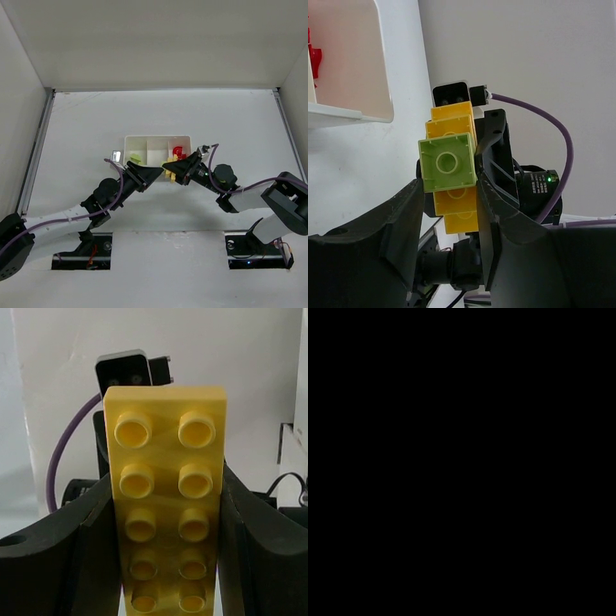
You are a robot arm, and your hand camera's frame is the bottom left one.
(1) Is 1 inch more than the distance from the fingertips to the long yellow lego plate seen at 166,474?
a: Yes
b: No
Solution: b
